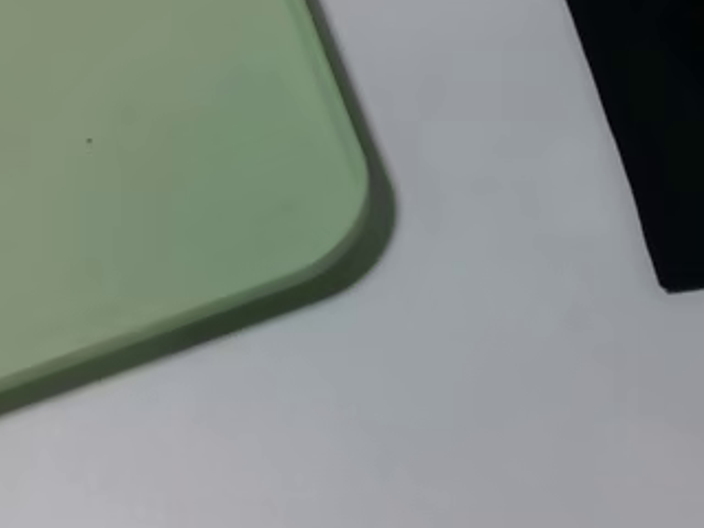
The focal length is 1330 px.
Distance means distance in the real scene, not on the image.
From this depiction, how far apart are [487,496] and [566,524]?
0.024m

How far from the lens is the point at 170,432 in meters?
0.406

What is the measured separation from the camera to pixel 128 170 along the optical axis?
457 millimetres

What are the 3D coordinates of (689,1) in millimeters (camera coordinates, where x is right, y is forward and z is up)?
(111, 433, 87)

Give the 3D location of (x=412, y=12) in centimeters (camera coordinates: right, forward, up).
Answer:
(2.1, 46.9, 8.9)

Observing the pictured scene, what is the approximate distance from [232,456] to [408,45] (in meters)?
0.157

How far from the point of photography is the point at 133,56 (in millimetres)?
483

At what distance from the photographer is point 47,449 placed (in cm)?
41.2

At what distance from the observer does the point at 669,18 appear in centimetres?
43.2

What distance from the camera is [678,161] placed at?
41.1cm

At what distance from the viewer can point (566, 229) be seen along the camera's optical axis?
41.3cm

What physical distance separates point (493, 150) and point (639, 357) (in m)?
0.088

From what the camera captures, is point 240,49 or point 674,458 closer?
point 674,458

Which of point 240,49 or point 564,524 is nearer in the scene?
point 564,524

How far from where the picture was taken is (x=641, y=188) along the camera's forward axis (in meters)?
0.411

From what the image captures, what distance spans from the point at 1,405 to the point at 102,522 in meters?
0.054

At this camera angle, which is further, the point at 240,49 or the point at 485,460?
the point at 240,49

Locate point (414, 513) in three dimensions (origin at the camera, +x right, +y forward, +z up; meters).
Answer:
(0.018, 0.378, -0.070)

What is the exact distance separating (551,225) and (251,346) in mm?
100

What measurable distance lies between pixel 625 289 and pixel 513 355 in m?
0.040

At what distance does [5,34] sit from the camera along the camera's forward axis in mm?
500
